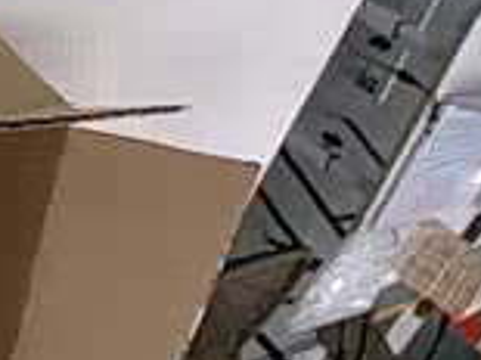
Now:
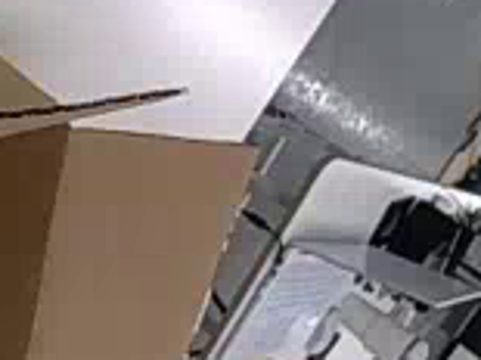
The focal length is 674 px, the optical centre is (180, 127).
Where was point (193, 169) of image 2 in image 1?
moved
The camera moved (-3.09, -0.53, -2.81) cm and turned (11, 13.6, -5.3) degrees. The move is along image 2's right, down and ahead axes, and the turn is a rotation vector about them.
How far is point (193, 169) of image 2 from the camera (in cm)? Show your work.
Same point in image 1: it moved, so can't triangulate
Estimated depth ≈ 29.0 cm
